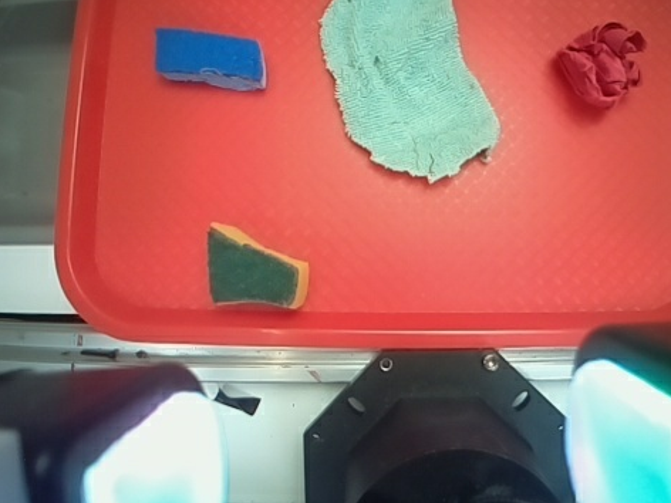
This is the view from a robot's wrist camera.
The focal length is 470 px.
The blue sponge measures 31mm across.
